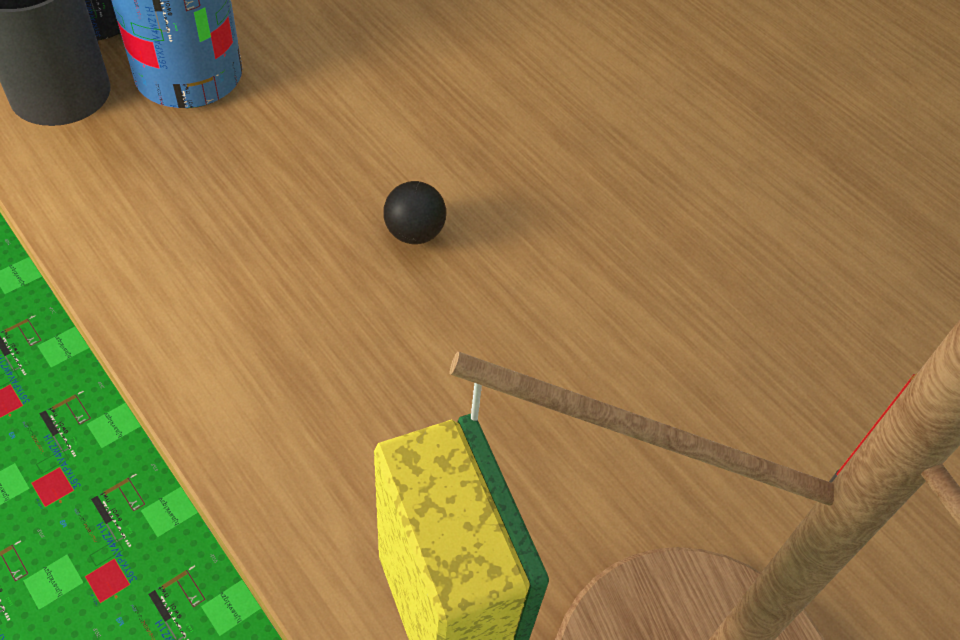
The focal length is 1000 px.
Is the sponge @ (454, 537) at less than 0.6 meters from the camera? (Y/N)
Y.

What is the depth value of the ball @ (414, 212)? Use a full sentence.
The ball @ (414, 212) appears at a camera distance of 0.660 meters.

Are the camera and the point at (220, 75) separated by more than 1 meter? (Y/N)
N.

